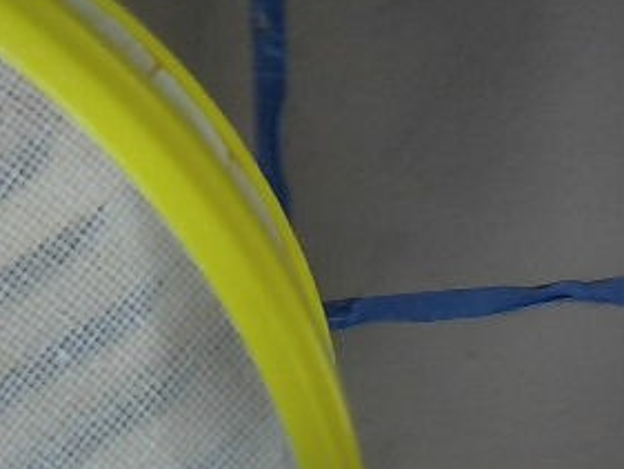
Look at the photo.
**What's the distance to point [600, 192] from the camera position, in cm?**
It's 33.6 cm away.

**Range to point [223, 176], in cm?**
The camera is 12.4 cm from point [223, 176].

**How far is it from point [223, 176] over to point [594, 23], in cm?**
They're about 23.0 cm apart.

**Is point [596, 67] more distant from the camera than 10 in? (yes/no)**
Yes

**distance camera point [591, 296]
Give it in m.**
Estimated at 0.343 m.

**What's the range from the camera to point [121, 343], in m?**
Approximately 0.155 m.

